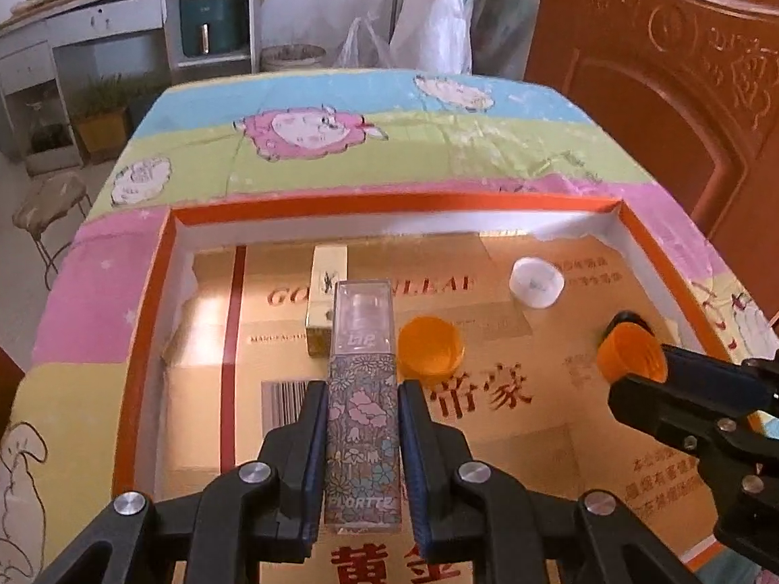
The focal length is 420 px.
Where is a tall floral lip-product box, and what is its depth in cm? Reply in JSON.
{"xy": [364, 421], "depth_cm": 11.0}
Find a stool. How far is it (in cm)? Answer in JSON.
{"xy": [50, 199], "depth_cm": 87.6}
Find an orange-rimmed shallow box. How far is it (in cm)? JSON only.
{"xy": [218, 369], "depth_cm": 17.8}
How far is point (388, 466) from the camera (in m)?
0.103
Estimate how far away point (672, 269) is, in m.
0.211
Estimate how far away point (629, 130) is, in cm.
63.7
